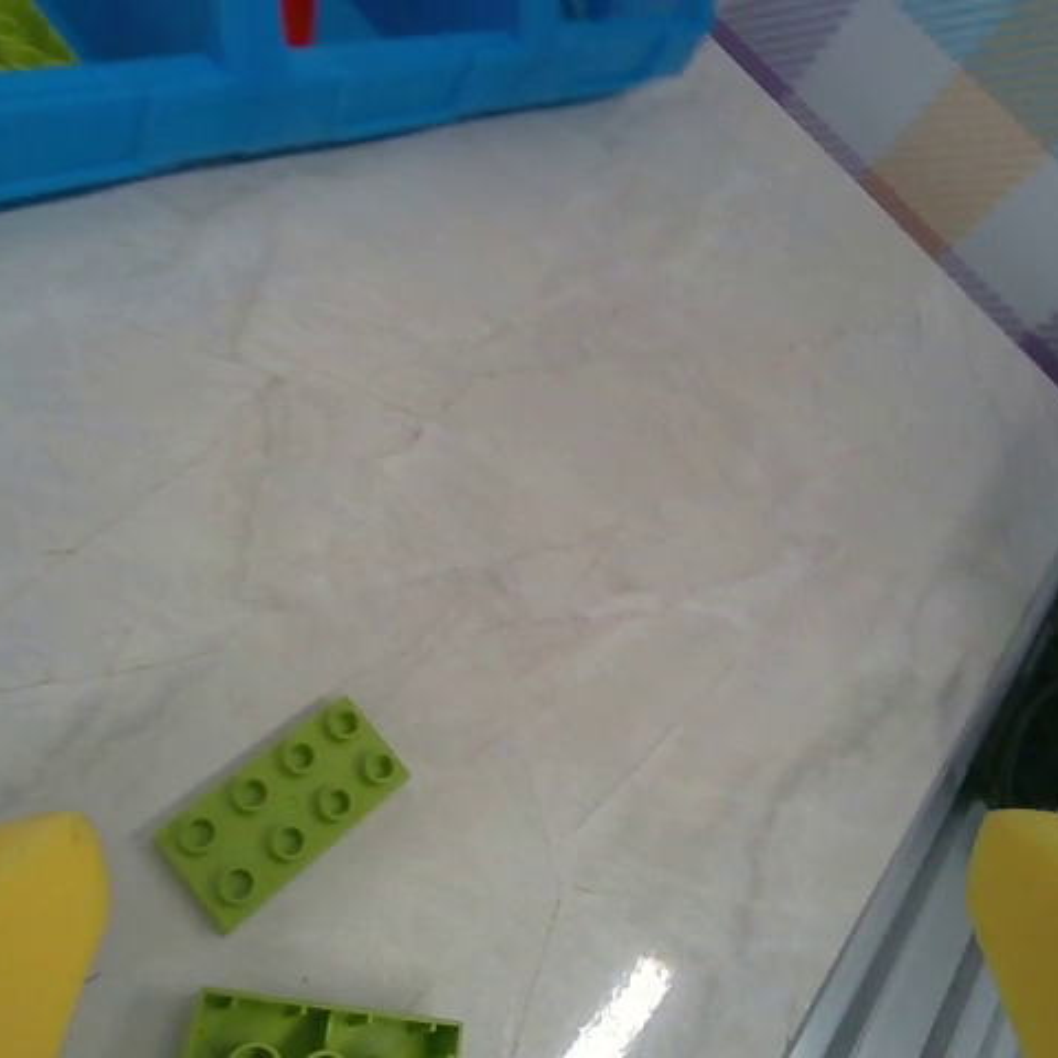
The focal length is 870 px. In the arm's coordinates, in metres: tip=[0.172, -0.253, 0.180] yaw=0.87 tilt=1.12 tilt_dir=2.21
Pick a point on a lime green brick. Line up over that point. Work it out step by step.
Lime green brick: at (241, 843)
Going straight down, the gripper lands at: (269, 1009)
Error right in the picture ≈ -0.012 m
Error up in the picture ≈ 0.039 m
Picture right, in the arm's axes = (cos(yaw), sin(yaw)) = (cos(0.87), sin(0.87)) = (0.645, 0.764)
Picture up, in the arm's axes = (-sin(yaw), cos(yaw)) = (-0.764, 0.645)
Move = error right × picture right + error up × picture up = -0.012 × (0.645, 0.764) + 0.039 × (-0.764, 0.645) = (-0.038, 0.016) m
Target = tip + move = (0.172, -0.253) + (-0.038, 0.016) = (0.134, -0.237) m
Length of the move = √((-0.038)² + 0.016²) = 0.041 m
Lined up before moving (within 0.02 m)? 0.041 ≥ 0.02, so no
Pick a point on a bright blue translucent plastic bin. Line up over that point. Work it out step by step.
Bright blue translucent plastic bin: at (181, 82)
Going straight down, the gripper lands at: (269, 1009)
Error right in the picture ≈ -0.083 m
Error up in the picture ≈ 0.264 m
Picture right, in the arm's axes = (cos(yaw), sin(yaw)) = (cos(0.87), sin(0.87)) = (0.645, 0.764)
Picture up, in the arm's axes = (-sin(yaw), cos(yaw)) = (-0.764, 0.645)
Move = error right × picture right + error up × picture up = -0.083 × (0.645, 0.764) + 0.264 × (-0.764, 0.645) = (-0.255, 0.107) m
Target = tip + move = (0.172, -0.253) + (-0.255, 0.107) = (-0.083, -0.146) m
Length of the move = √((-0.255)² + 0.107²) = 0.277 m
Lined up before moving (within 0.02 m)? 0.277 ≥ 0.02, so no
